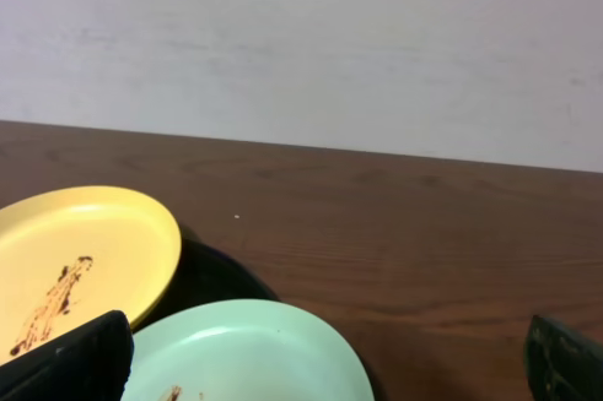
Question: To bring the pale plate located at (243, 363) to the yellow plate located at (69, 258), should the robot move it toward the left or the right side of the image?
Answer: left

Question: Say whether the pale plate located at (243, 363) appears up or down from the yellow plate located at (69, 258) in the image.
Answer: down

Question: Can you tell me whether moving the gripper 7 centimeters forward would leave its fingertips short of the pale plate located at (243, 363)?
Answer: yes

